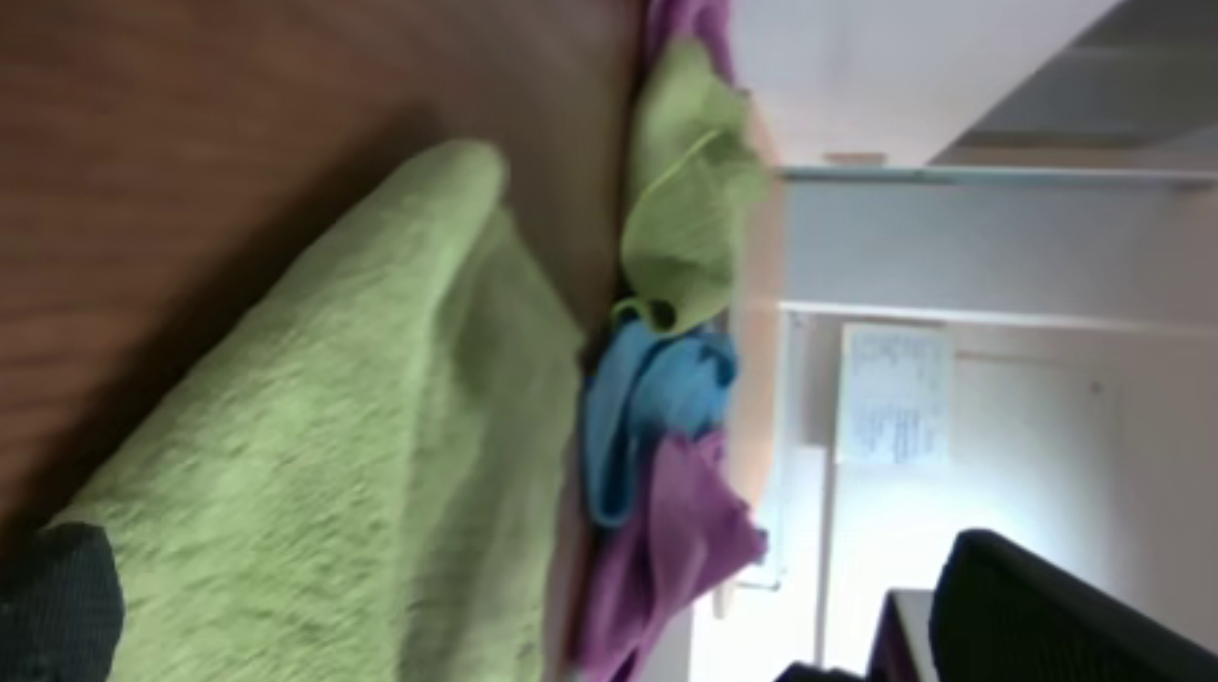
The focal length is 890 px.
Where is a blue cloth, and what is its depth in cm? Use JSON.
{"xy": [659, 383], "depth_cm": 53.4}
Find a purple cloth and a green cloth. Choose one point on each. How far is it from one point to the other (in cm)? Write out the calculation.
Purple cloth: at (689, 541), depth ≈ 53.7 cm
Green cloth: at (695, 170), depth ≈ 52.2 cm
Difference in the image plane ≈ 22.3 cm
Depth difference = 53.7 − 52.2 = 1.5 cm
Total distance = √(difference in the image plane² + depth difference²) = √(22.3² + 1.5²) = 22.4 cm
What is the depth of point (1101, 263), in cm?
302.0
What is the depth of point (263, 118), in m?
0.179
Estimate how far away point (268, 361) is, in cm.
16.3
